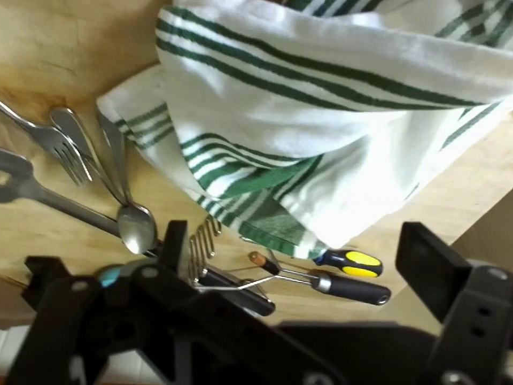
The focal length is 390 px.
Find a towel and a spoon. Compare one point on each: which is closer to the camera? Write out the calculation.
Towel: at (300, 117), depth ~ 25.7 cm
Spoon: at (137, 226), depth ~ 42.4 cm
Compare the depths: 25.7 < 42.4
Answer: towel
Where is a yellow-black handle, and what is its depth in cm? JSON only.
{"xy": [358, 263], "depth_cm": 48.3}
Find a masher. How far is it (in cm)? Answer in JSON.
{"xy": [348, 289], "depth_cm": 51.3}
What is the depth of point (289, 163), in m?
0.319
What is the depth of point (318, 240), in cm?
34.1
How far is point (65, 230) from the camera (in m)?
0.464
